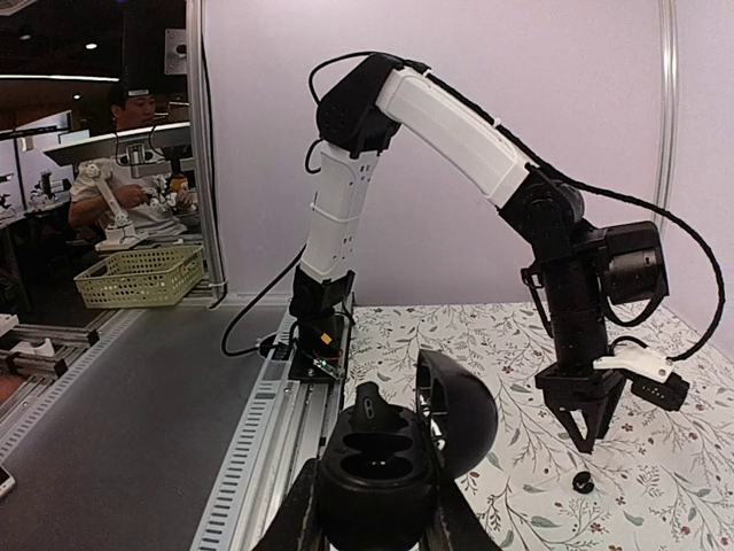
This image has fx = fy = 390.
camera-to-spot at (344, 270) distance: 55.7 cm.
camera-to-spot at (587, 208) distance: 76.5 cm.
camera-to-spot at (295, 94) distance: 69.1 cm.
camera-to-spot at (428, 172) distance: 74.7 cm.
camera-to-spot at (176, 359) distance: 60.2 cm.
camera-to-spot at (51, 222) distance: 289.6 cm.
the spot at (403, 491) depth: 6.7 cm.
